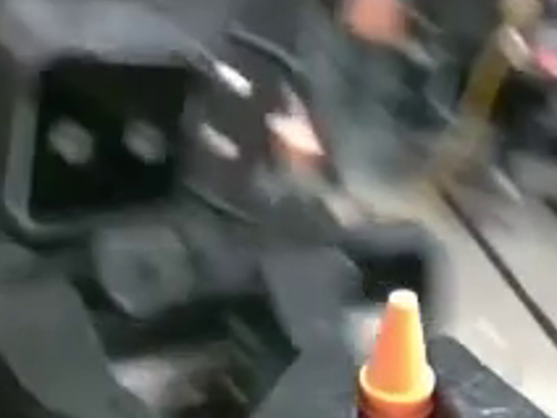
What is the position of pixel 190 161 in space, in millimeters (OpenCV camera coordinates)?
(-21, -11, 211)

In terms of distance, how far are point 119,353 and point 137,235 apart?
27mm

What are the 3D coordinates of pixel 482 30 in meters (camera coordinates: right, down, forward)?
(0.971, -0.848, 4.050)

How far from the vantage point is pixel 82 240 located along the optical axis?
0.20 meters

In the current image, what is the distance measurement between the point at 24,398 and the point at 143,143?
0.232 feet

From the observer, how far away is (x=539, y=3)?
13.293 feet

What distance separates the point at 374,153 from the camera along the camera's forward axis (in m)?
4.16

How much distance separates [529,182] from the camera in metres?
4.38

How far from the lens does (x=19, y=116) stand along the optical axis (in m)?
0.18

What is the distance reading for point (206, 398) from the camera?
0.20 meters

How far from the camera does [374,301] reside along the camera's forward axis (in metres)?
0.24

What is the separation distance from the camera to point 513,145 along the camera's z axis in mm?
4288

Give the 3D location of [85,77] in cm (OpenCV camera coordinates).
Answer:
(-4.1, -2.8, 18.6)

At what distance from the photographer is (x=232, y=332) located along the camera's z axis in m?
0.20

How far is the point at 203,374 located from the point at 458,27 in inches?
158.27

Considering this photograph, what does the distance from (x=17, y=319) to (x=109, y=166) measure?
5.0cm
